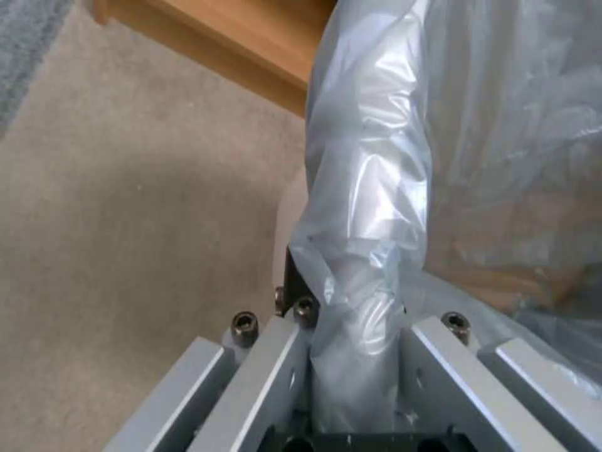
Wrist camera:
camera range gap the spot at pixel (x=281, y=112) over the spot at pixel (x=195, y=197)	10.0 cm
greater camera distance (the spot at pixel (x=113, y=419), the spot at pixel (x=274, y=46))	the spot at pixel (x=274, y=46)
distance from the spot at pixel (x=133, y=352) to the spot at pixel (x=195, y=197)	15.6 cm
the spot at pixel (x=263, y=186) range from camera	45.3 cm
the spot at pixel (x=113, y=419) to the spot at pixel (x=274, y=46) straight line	39.7 cm
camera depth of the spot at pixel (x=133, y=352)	32.0 cm
